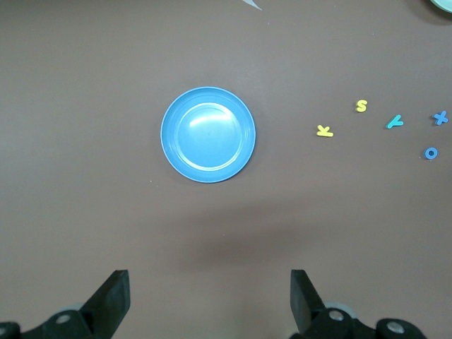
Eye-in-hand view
What advance is still needed to bring the fingertips level with the blue plate @ (207,132) in cm? A rough figure will do. Say it as you would aloud.
forty-three centimetres

how do i move the hand so it points straight at the blue plate @ (207,132), left/right and up/down
Report lengths in cm. A rough figure will do. Say it as you would aloud.
left: three centimetres, up: eleven centimetres

